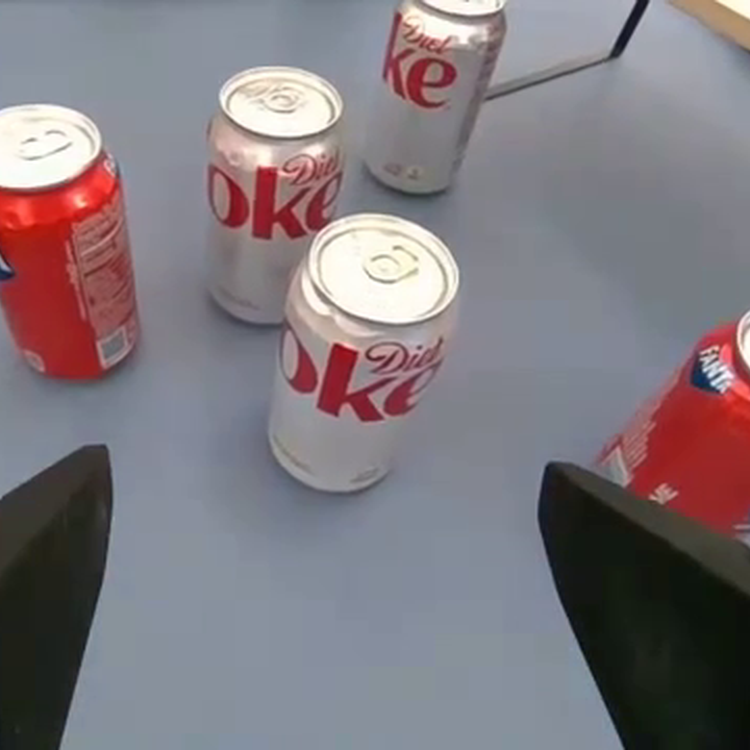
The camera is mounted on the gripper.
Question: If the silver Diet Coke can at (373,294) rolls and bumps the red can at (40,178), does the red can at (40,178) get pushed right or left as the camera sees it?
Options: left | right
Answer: left

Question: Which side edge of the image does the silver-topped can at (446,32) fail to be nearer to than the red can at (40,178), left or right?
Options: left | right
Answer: left

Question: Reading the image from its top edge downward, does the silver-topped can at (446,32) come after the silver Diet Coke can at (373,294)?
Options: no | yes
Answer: no

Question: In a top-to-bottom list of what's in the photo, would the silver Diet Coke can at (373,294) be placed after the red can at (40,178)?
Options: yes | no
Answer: yes

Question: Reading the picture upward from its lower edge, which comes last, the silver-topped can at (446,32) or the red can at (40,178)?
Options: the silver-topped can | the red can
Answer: the silver-topped can

